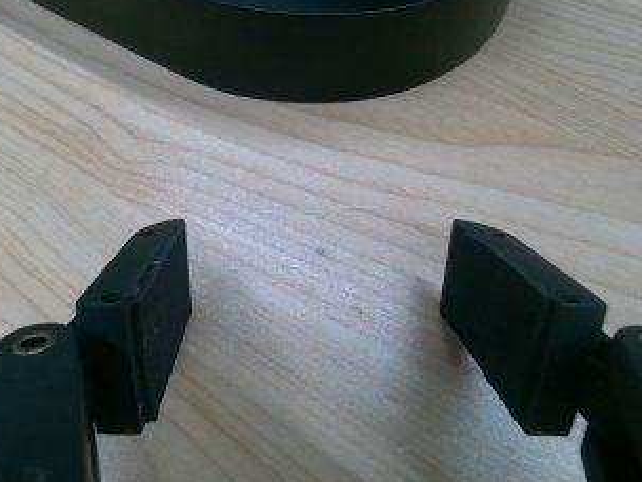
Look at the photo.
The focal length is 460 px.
<question>In terms of distance from the camera, by what margin does the point at 571,45 exceed the point at 236,464 (meters)? Tell me briefly.</question>
<answer>Something like 0.069 metres.</answer>
<question>So how far away from us is the point at 51,123 in this picture (meters)? Tell me briefly.</question>
<answer>0.128 metres or so.</answer>
<question>If I'm looking through this camera, how far away is the point at 108,217 (meters)? Tell me briefly.</question>
<answer>0.114 metres, roughly.</answer>
<question>Compute the depth of the point at 222,468 in camera coordinates. Answer in meters. Tell me briefly.</question>
<answer>0.090 metres from the camera.</answer>
<question>What distance separates the point at 539,62 from the camera (meters)? Tell me briefly.</question>
<answer>Roughly 0.154 metres from the viewpoint.</answer>
<question>Could you check if the point at 306,142 is closer to the camera than 0.3 metres? Reply YES or NO.</question>
<answer>YES</answer>
